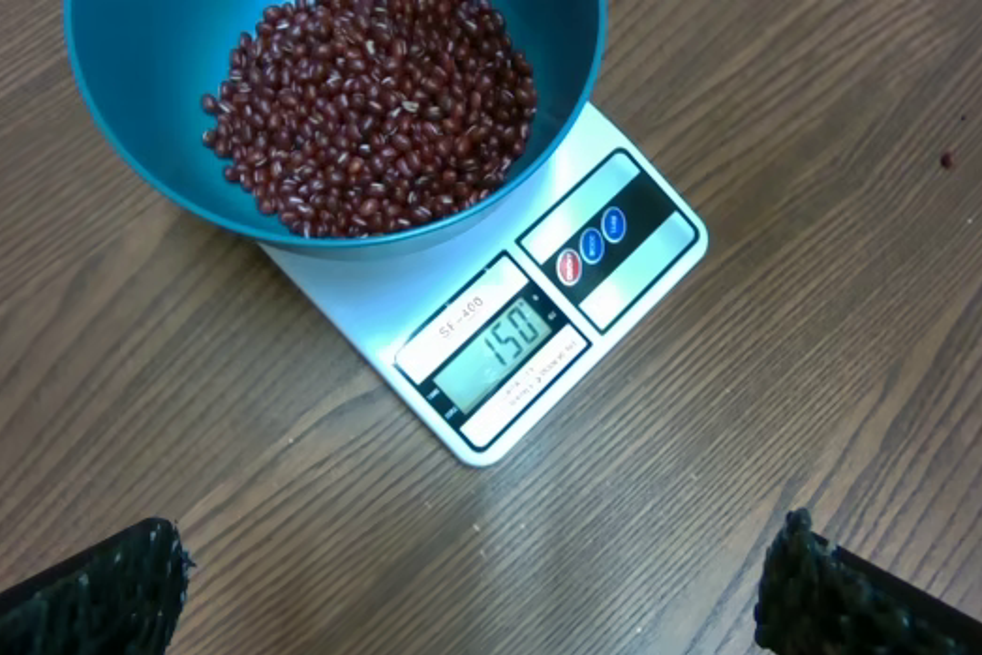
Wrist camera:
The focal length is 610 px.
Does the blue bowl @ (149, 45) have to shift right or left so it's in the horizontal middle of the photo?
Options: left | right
right
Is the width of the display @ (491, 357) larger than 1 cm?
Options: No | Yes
Yes
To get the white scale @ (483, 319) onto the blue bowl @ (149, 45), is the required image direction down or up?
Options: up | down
up
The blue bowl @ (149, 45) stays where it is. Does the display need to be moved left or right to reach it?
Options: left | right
left
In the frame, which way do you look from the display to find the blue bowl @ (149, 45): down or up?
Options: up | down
up
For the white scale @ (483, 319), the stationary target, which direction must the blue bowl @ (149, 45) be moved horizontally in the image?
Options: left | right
right
